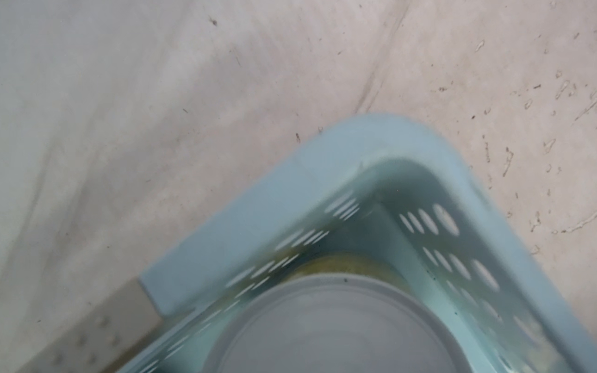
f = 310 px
range to the spot at pixel (322,175) (inches)	2.5
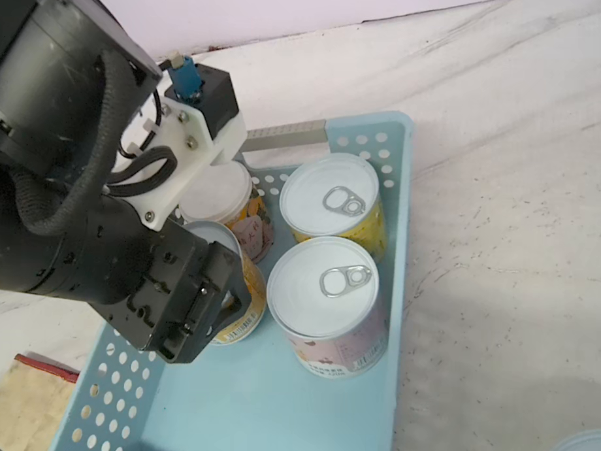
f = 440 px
range to the spot at pixel (468,370) (inches)	12.2
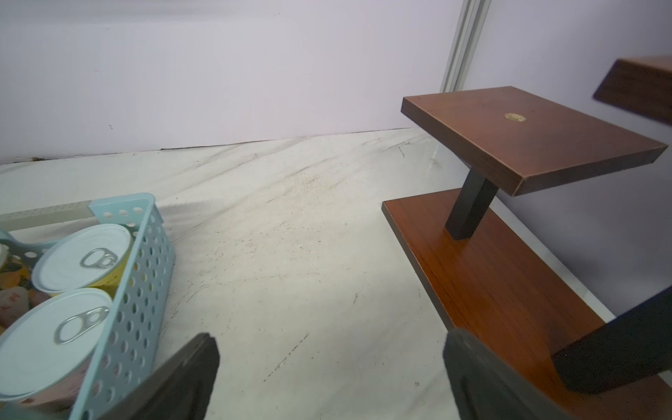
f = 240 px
range to the spot at pixel (211,258) (inches)	12.0
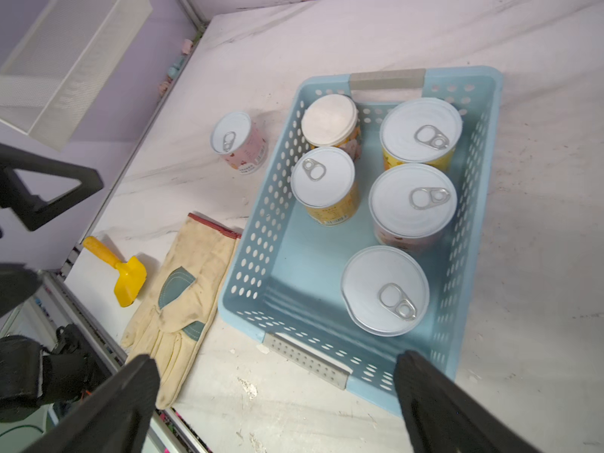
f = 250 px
range to the spot at pixel (447,316) (inches)	8.9
